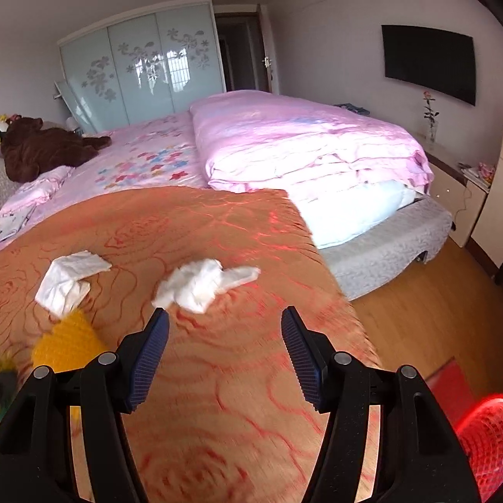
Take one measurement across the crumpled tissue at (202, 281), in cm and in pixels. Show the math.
Real size ≈ 3.4 cm
Edge pixels: (190, 262), (214, 299)
Apparent size = √((214 − 190)² + (299 − 262)²) = 44 px
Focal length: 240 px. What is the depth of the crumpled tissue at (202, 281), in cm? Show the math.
Depth = focal length × real size / apparent size = 240 × 3.4 / 44 = 18.5 cm
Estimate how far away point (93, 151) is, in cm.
123.1
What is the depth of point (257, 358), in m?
0.148
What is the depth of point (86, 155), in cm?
118.7
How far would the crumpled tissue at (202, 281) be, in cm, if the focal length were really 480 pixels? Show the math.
Depth = focal length × real size / apparent size = 480 × 3.4 / 44 = 37.1 cm
